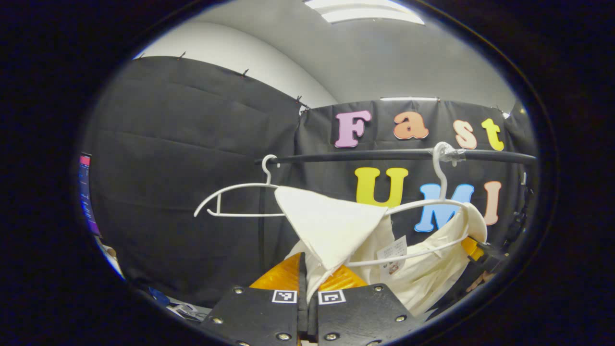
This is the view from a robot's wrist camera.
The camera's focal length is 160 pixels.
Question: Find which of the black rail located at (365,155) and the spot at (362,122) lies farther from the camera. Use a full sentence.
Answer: As for the black rail located at (365,155) and the spot at (362,122), the farther away is the spot at (362,122).

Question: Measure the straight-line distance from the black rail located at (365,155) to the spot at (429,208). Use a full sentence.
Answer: The estimated distance from the spot at (429,208) to the black rail located at (365,155) is 59.8 cm.

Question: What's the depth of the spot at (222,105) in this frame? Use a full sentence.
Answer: Relative to the camera, the spot at (222,105) sits at a depth of 85.5 cm.

